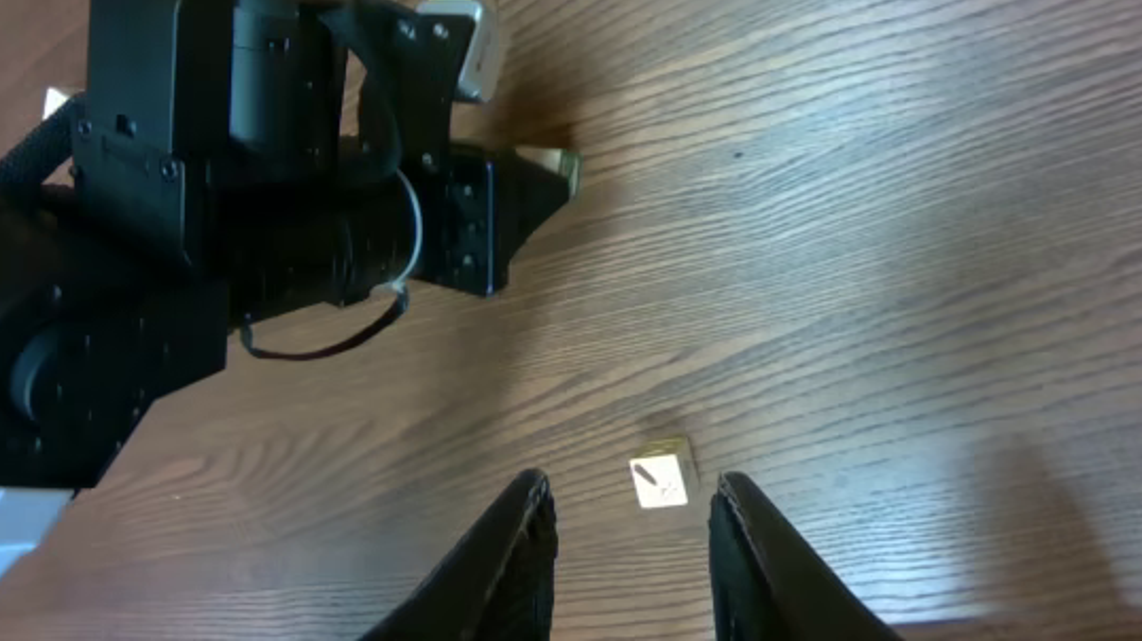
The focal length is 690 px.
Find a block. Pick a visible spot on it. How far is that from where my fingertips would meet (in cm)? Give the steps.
Where the fingertips would meet: pixel (627, 509), depth ≈ 9.5 cm
Block: pixel (661, 463), depth ≈ 40.2 cm
Ahead = object depth − fingertip depth = 40.2 − 9.5 = 30.7 cm
Right of the fingertips ≈ 1.9 cm
Down from the fingertips ≈ 8.6 cm
Total distance = √(ahead² + right² + down²) = √(30.7² + 1.9² + 8.6²) = 31.9 cm
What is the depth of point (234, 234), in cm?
22.8
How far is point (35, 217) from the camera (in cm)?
19.5
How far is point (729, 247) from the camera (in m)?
0.402
